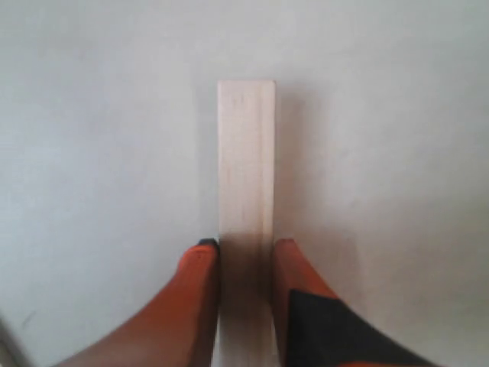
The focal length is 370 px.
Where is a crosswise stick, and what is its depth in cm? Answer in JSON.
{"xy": [247, 102], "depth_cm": 10.7}
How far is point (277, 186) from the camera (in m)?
0.14
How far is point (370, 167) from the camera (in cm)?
14.4
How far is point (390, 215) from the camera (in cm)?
14.6
